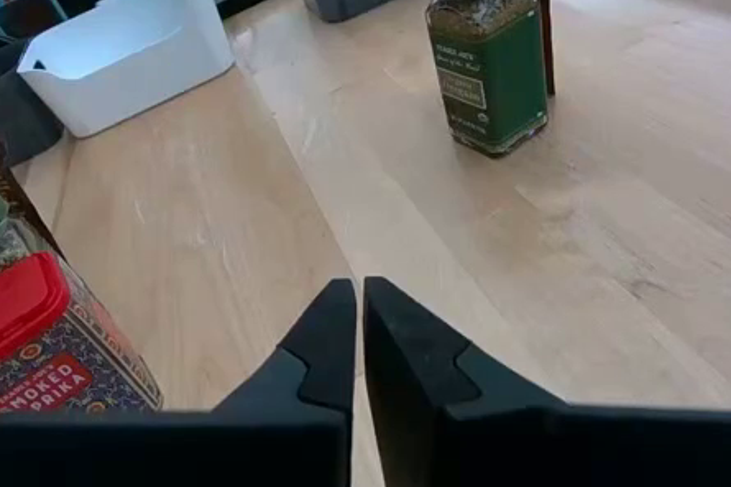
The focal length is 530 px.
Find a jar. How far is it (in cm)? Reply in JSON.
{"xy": [483, 12], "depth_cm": 23.2}
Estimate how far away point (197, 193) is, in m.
0.374
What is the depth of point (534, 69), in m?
0.254
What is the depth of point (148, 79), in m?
0.503
